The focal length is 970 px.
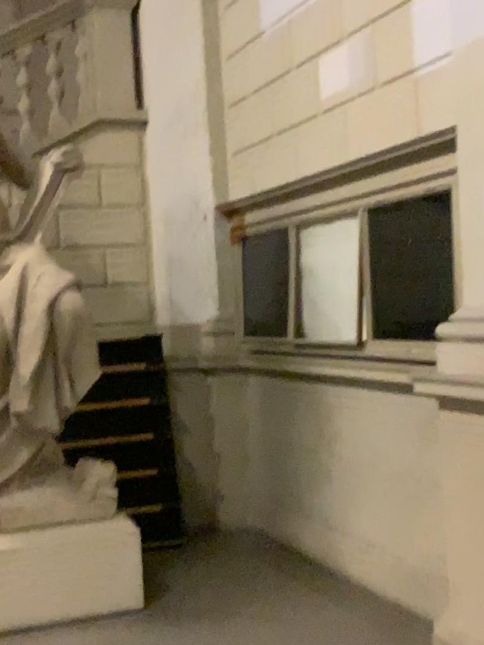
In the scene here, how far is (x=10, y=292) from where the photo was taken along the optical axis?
4.89 m

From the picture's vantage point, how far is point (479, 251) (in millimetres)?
4223

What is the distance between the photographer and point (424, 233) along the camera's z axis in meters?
4.89

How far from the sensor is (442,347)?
424 centimetres

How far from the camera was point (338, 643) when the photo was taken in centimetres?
454
